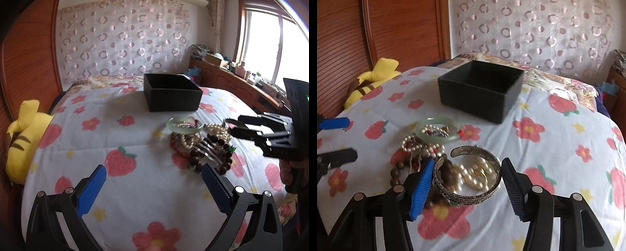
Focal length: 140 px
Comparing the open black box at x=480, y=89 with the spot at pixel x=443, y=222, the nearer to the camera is the spot at pixel x=443, y=222.
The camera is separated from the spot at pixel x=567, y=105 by 11.0 inches.
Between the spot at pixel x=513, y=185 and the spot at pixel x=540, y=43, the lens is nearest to the spot at pixel x=513, y=185.
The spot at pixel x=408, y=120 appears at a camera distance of 9.7 inches.
